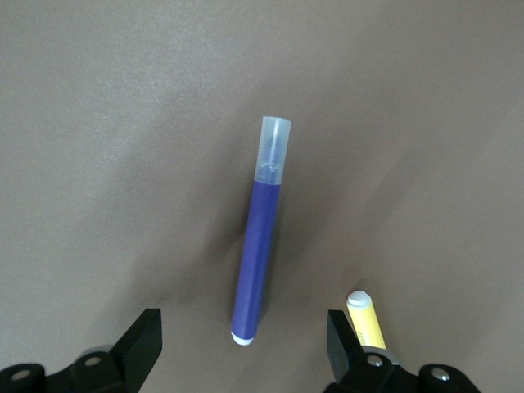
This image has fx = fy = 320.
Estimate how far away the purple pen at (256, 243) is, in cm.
18.3
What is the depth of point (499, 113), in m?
0.203
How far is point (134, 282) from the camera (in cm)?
17.7
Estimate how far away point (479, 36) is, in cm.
19.1
